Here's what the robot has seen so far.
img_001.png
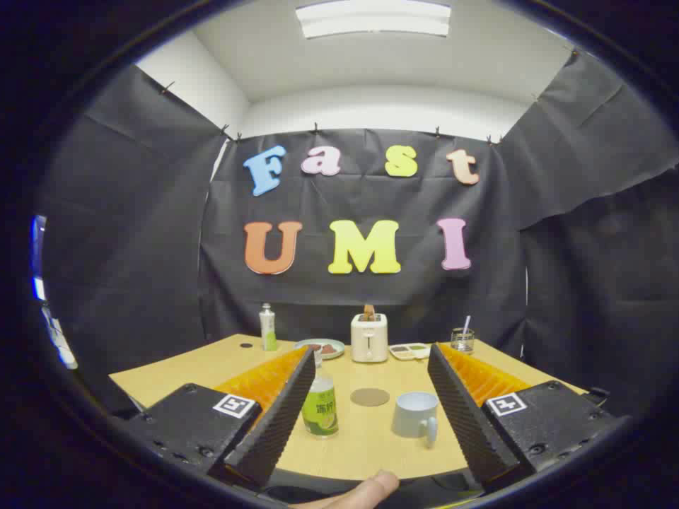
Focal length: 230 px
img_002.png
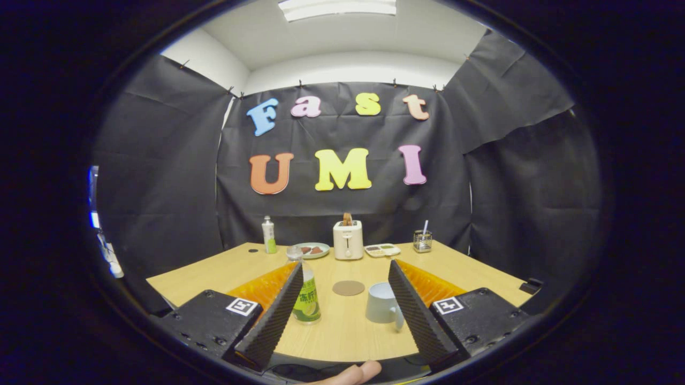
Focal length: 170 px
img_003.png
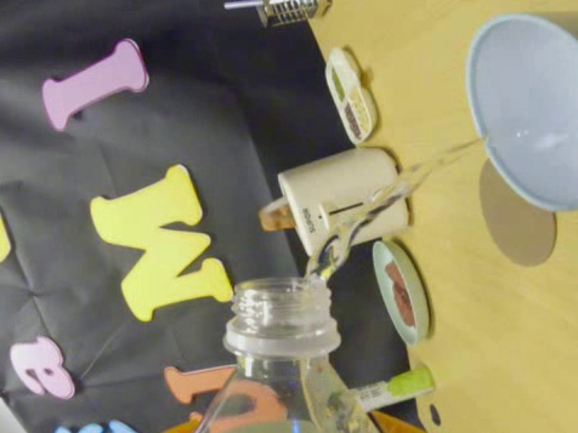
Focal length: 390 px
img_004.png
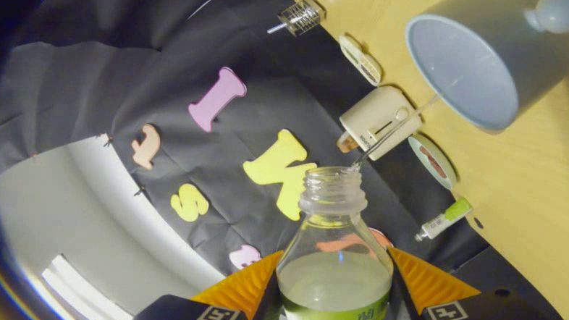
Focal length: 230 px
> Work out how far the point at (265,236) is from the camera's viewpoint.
1067 millimetres
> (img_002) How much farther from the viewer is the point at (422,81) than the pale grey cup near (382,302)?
862 millimetres
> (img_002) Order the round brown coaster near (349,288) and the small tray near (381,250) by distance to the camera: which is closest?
the round brown coaster
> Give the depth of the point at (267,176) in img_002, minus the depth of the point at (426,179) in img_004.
264 millimetres
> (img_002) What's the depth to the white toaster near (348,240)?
676 millimetres
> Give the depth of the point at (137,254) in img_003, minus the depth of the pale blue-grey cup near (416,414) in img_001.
595 millimetres
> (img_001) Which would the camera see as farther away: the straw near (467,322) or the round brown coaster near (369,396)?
the straw
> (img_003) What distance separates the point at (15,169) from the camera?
829 millimetres
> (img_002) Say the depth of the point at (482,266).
415 millimetres
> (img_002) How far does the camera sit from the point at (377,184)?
1010 millimetres
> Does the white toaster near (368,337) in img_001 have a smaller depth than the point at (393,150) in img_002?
yes
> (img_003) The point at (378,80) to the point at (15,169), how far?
887 millimetres
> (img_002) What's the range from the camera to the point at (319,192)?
1001 millimetres
